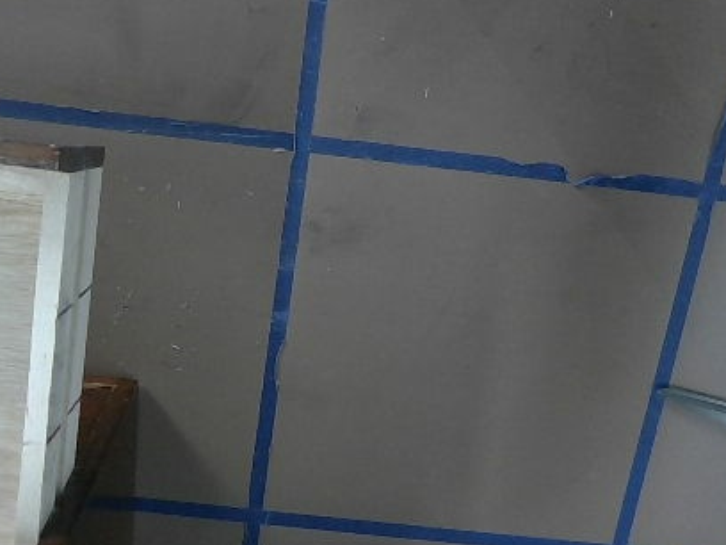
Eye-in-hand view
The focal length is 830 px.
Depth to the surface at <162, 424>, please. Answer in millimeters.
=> 499
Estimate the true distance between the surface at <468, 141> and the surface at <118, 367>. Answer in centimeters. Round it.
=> 24
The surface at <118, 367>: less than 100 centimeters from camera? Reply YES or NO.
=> YES
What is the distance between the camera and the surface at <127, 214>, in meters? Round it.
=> 0.47
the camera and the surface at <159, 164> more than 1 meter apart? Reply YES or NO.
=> NO
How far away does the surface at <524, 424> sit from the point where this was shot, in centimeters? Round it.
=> 52
